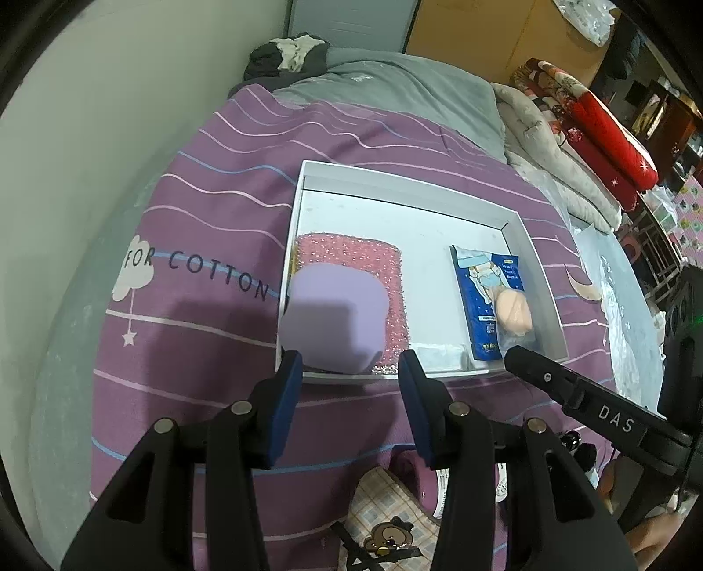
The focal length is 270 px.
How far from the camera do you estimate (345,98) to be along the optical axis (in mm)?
417

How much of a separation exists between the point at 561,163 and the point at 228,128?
30.37 inches

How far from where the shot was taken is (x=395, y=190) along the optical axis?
0.265 metres

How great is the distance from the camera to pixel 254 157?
23.8 cm

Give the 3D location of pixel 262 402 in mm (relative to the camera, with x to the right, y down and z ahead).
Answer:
(-28, 37, 80)

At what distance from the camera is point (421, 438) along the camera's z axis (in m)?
0.075

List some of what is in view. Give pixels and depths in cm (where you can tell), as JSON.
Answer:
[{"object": "lilac makeup sponge", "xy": [334, 316], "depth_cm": 14.8}, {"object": "clear bag", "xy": [514, 312]}, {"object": "grey blanket", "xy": [396, 84], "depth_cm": 48.5}, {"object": "wall", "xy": [88, 154]}, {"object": "shallow white box", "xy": [409, 185], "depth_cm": 25.8}, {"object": "blue mask packet", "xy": [479, 299], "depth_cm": 24.0}]

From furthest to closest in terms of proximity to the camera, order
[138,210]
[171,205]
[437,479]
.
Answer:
1. [138,210]
2. [171,205]
3. [437,479]

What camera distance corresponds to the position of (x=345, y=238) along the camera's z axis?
7.81 inches

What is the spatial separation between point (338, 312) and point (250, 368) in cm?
7.0

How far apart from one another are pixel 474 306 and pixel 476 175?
0.654 feet

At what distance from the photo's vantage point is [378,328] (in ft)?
0.507

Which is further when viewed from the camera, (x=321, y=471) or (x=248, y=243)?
(x=248, y=243)

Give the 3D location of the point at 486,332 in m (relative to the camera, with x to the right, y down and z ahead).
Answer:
(0.126, 0.039, 0.222)

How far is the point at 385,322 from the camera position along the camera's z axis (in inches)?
6.77

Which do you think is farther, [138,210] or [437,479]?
[138,210]

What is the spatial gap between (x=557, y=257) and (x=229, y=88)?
773mm

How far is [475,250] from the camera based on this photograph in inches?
10.75
